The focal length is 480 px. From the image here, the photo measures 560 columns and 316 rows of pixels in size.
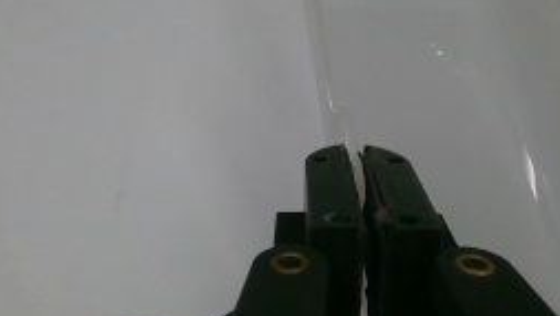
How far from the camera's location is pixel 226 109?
0.597 ft

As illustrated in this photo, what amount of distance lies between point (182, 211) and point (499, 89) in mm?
133

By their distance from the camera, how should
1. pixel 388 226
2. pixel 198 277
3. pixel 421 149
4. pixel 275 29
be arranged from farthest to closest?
pixel 275 29 → pixel 421 149 → pixel 198 277 → pixel 388 226

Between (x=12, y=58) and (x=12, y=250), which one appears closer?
(x=12, y=250)

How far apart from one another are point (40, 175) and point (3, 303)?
0.141ft

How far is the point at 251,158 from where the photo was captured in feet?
0.565

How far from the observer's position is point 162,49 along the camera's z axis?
0.640 ft

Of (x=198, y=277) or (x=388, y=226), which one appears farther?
(x=198, y=277)

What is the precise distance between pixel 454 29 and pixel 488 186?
0.246ft

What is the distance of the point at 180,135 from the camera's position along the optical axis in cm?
17.6

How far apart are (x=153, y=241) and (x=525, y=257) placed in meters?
0.124

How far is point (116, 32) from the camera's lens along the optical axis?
0.200 metres

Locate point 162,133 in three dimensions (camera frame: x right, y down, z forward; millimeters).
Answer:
(-42, -9, 177)

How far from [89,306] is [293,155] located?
8.1 cm

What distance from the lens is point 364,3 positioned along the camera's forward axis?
0.693 feet

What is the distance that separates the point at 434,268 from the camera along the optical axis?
0.071m

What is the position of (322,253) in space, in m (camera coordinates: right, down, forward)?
(0.007, 0.015, 0.078)

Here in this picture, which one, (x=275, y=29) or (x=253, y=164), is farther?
(x=275, y=29)

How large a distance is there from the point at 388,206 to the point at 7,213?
0.135m

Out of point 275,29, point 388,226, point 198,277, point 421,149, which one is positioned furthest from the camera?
point 275,29

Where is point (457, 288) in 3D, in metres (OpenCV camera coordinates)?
(0.024, 0.018, 0.065)

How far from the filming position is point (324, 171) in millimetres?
97

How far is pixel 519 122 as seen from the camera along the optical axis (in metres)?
0.184
